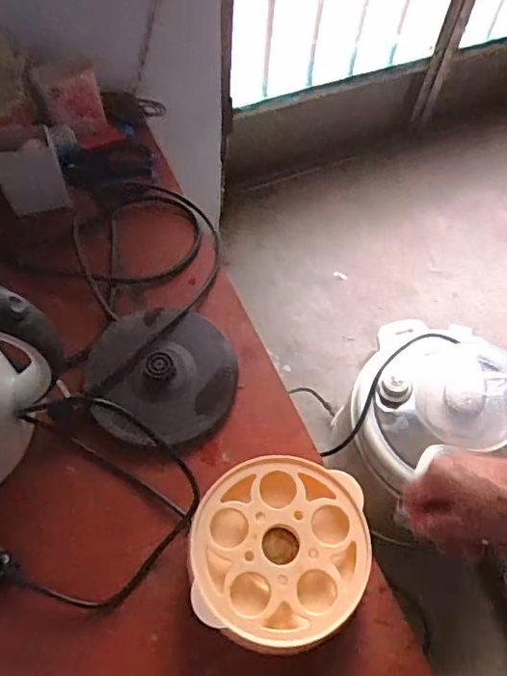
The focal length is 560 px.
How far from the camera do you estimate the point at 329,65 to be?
1.116 metres

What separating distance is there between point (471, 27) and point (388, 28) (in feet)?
0.696

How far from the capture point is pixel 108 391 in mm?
545

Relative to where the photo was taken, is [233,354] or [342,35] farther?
[342,35]

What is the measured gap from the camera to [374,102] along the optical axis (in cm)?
121.1

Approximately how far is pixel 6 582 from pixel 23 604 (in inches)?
0.92

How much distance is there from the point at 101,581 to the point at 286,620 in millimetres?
164

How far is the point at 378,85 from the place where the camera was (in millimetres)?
1173

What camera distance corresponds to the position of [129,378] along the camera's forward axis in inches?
21.62

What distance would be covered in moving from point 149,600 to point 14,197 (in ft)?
1.524

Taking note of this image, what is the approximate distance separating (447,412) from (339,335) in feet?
1.411

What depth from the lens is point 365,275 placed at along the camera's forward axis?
1.175 metres

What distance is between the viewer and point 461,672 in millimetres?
790

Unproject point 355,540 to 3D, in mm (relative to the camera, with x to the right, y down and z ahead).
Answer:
(82, 162, 446)

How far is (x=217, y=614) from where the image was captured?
0.415 m

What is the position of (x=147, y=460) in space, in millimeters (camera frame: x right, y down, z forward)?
(-100, 116, 530)

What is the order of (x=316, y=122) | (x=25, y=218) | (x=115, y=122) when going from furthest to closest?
1. (x=316, y=122)
2. (x=115, y=122)
3. (x=25, y=218)

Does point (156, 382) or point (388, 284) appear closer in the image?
point (156, 382)

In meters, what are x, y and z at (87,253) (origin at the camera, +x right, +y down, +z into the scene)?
(-0.189, -0.096, 0.633)

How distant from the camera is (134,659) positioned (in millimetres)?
452

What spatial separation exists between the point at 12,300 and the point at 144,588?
26.6 cm

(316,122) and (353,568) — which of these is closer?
(353,568)

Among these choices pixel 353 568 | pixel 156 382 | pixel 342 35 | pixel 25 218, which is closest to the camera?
pixel 353 568
